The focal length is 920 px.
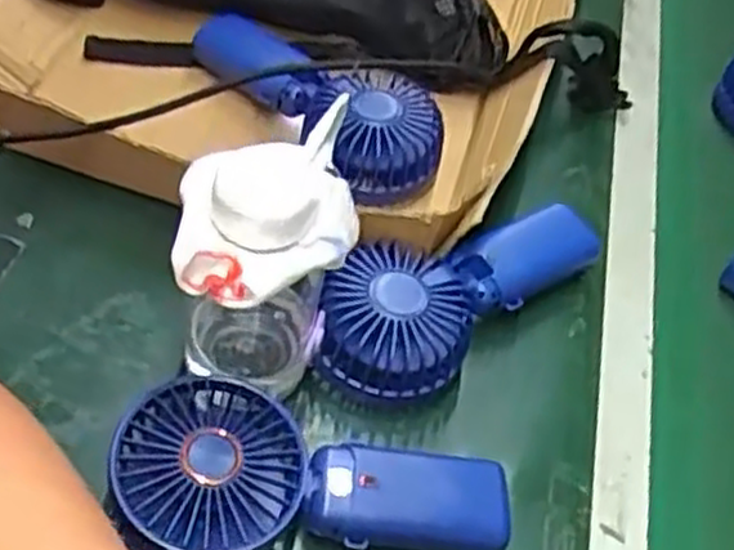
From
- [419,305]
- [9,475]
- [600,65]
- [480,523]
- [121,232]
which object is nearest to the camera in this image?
[9,475]

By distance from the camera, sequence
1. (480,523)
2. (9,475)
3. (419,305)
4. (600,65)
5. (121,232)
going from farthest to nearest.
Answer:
(600,65) → (121,232) → (419,305) → (480,523) → (9,475)

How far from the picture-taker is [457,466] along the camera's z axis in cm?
44.8

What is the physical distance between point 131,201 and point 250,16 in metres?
0.17

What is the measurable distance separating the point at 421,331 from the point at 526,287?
0.267ft

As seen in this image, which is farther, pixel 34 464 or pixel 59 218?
pixel 59 218

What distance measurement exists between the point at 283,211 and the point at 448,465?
158 millimetres

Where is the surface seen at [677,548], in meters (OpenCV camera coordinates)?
(0.207, 0.182, 0.634)

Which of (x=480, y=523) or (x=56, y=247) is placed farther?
(x=56, y=247)

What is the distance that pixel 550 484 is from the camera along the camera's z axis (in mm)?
478

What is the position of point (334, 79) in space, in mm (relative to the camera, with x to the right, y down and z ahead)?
(-20, -120, 563)

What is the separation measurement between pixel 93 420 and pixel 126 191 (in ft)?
0.50

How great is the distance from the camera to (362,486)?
42.7 cm

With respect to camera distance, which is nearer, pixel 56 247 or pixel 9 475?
pixel 9 475

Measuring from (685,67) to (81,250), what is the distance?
0.88m

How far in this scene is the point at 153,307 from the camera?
50.2cm

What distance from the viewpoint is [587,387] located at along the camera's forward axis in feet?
1.66

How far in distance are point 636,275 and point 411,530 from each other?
24.2 centimetres

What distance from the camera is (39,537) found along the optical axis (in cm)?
31.5

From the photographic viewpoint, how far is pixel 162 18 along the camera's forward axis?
2.032 ft

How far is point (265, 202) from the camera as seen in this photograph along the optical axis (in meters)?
0.37

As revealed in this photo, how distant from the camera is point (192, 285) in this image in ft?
1.24

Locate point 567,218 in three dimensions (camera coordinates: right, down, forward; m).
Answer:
(0.117, -0.033, 0.548)
